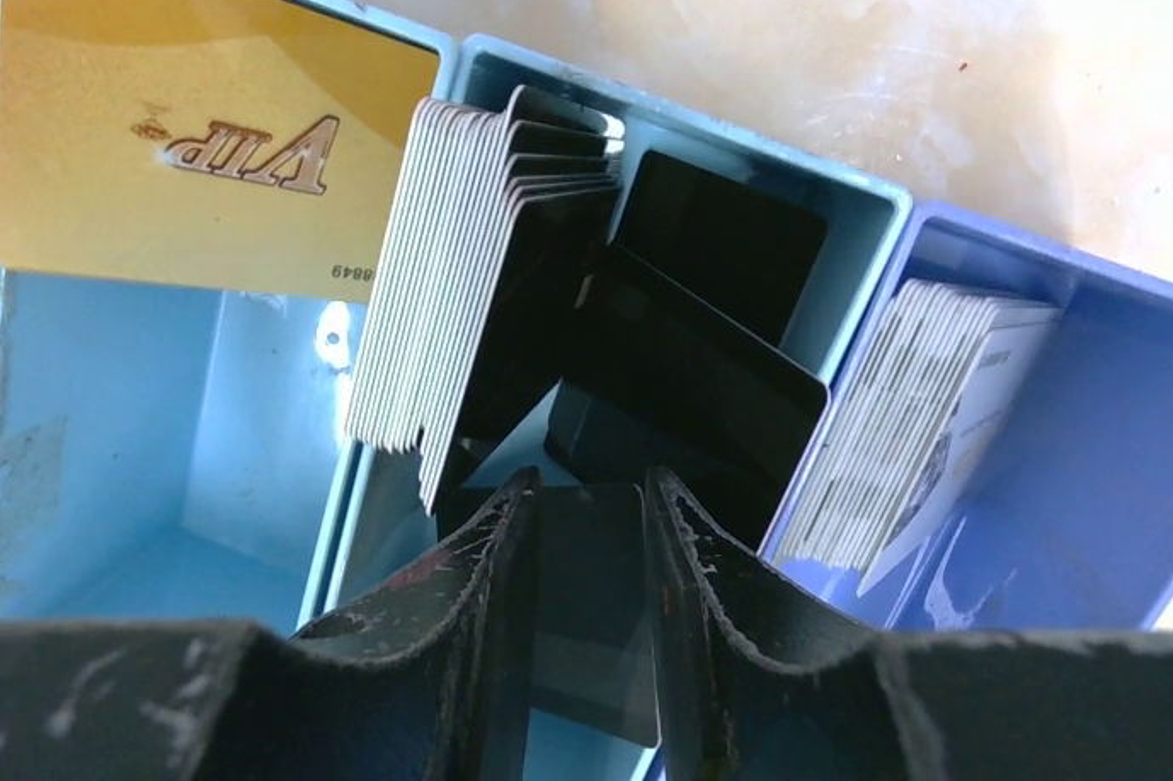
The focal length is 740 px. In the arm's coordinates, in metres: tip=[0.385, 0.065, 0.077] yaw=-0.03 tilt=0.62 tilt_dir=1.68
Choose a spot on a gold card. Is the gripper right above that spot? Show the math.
Gold card: at (205, 108)
Where the gripper would land: (593, 479)
Error right in the picture ≈ -0.067 m
Error up in the picture ≈ 0.070 m
Picture right, in the arm's axes = (cos(yaw), sin(yaw)) = (cos(-0.03), sin(-0.03)) = (1.000, -0.030)
Picture up, in the arm's axes = (-sin(yaw), cos(yaw)) = (0.030, 1.000)
Move = error right * picture right + error up * picture up = -0.067 * (1.000, -0.030) + 0.070 * (0.030, 1.000) = (-0.065, 0.072) m
Target = tip + move = (0.385, 0.065) + (-0.065, 0.072) = (0.320, 0.137) m
Length of the move = sqrt((-0.065)^2 + 0.072^2) = 0.097 m
Lined up (within 0.02 m)? 0.097 >= 0.02, so no
